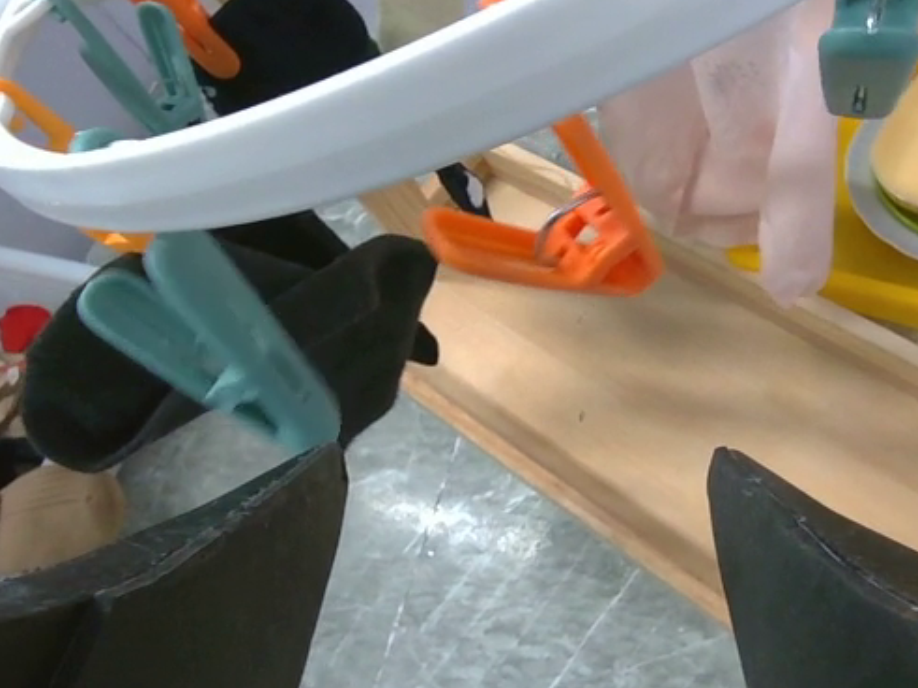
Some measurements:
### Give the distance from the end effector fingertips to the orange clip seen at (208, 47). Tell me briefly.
The distance separating the orange clip seen at (208, 47) from the fingertips is 251 millimetres.

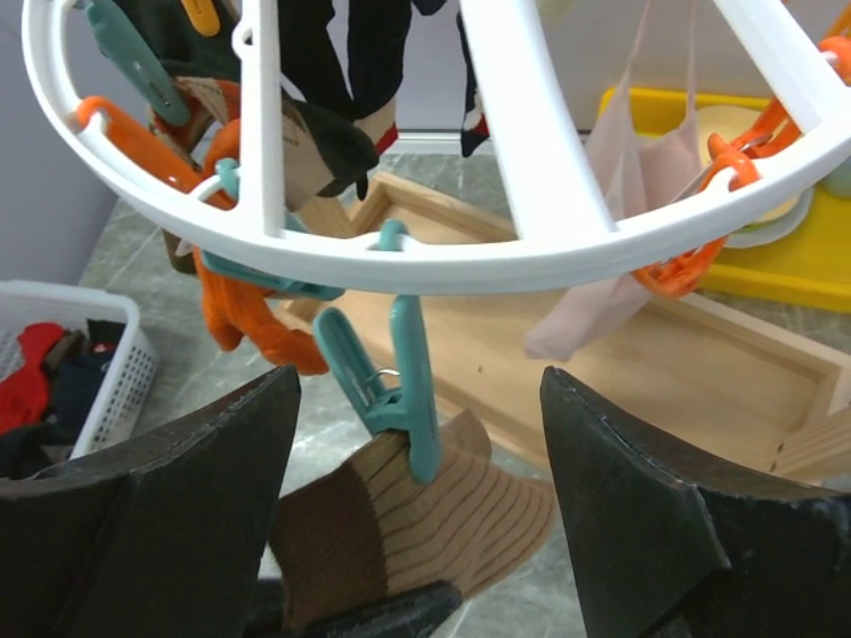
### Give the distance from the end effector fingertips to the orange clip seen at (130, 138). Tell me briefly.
The distance separating the orange clip seen at (130, 138) from the fingertips is 126 millimetres.

